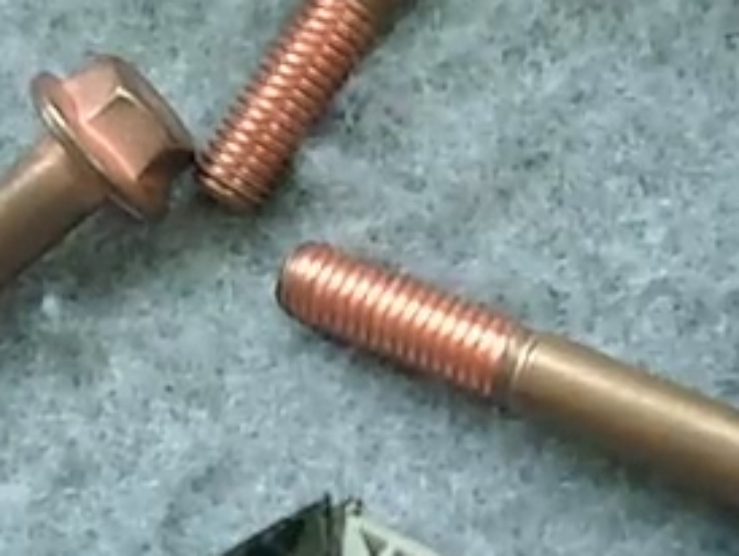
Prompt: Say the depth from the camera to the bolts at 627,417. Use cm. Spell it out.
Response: Thirteen centimetres.

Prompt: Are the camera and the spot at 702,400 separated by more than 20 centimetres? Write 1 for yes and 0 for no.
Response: 0

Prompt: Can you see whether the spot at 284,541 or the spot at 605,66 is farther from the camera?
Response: The spot at 605,66.

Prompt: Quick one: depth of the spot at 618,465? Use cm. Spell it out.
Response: Fourteen centimetres.

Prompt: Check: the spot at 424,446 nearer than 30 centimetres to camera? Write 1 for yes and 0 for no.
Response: 1

